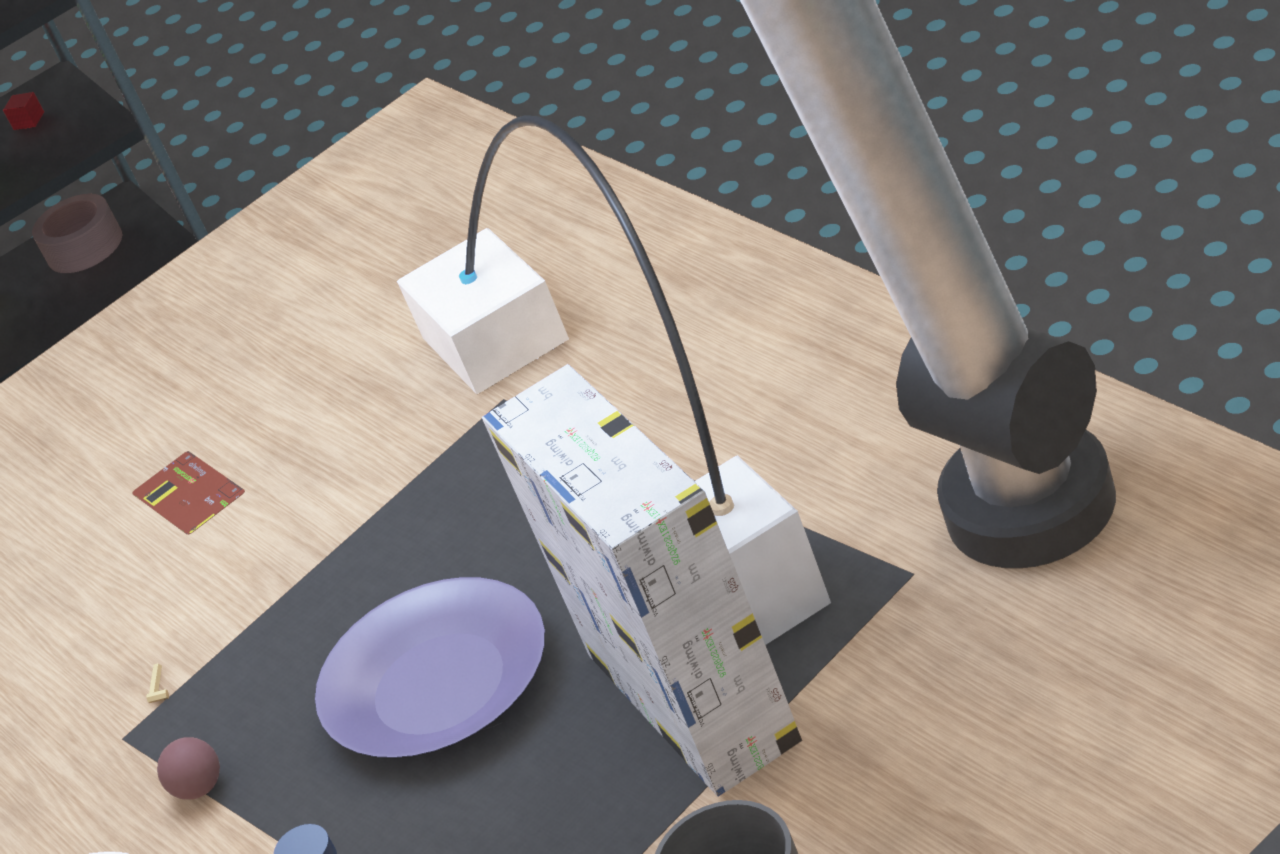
Prompt: Depth to the plate at pixel (429, 667), please. Reply in plain English.
Response: The plate at pixel (429, 667) sits about 1.75m away.

Prompt: The card at pixel (188, 492) or the ball at pixel (188, 768), farther from camera? Reply in plain English.
Response: The card sits farther back.

Prompt: I'm trying to tell which is farther from the camera, the box at pixel (645, 577) or the spot at (1239, 130). Reply in plain English.
Response: My answer is the spot at (1239, 130).

Prompt: Say whether the spot at (510, 676) sits closer to the lens than the spot at (442, 202) does. True or false?
Response: True

